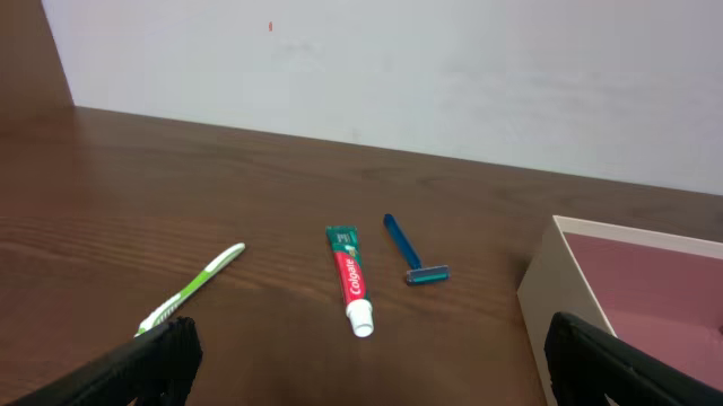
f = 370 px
[INFO] axial distance tip to the toothbrush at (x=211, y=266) (mm): 203
[INFO] sideways offset of the toothbrush from fingertips (mm; count right as positive): -139
[INFO] the toothpaste tube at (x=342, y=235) lateral offset from jaws (mm; use signs: + is right): -23
[INFO] TCP to the toothpaste tube along tool axis (mm): 263
